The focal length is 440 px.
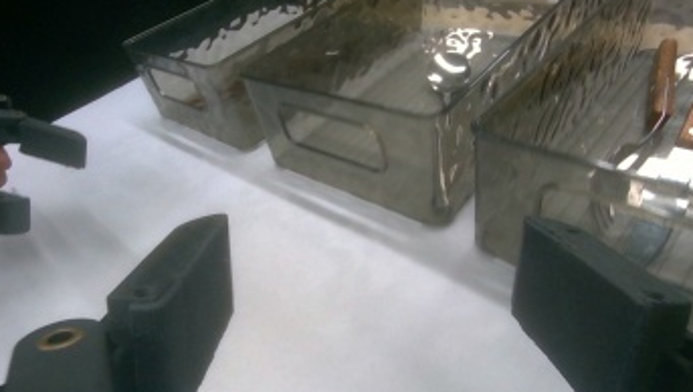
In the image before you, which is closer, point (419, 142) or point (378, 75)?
point (419, 142)

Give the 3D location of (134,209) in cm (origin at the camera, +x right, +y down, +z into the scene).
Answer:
(-16.3, 1.0, 33.2)

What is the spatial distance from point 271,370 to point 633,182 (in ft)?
0.559

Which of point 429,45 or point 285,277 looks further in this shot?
point 429,45

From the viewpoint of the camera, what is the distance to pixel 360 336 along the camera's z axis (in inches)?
8.41

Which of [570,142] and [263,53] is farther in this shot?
[263,53]

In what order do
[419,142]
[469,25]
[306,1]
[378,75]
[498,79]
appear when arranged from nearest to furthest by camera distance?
[419,142]
[498,79]
[378,75]
[469,25]
[306,1]

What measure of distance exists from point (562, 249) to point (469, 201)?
0.190m

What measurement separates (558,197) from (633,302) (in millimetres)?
130

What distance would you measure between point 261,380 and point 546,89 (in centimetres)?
21.1

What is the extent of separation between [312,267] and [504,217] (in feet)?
0.355

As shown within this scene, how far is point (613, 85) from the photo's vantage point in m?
0.329

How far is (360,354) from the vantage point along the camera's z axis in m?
0.206

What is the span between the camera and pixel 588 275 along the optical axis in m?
0.076

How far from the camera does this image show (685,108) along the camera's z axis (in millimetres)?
299

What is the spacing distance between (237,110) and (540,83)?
0.214m

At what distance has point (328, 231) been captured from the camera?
0.899 feet

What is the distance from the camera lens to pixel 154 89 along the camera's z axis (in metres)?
0.409

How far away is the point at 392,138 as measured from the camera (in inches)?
9.15

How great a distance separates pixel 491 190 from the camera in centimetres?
20.7

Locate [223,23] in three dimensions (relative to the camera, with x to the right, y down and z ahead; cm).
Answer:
(-13.1, -18.3, 46.9)

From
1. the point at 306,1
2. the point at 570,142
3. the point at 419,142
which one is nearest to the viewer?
the point at 419,142

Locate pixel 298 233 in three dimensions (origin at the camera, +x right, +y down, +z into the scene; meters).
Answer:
(-0.031, 0.024, 0.278)
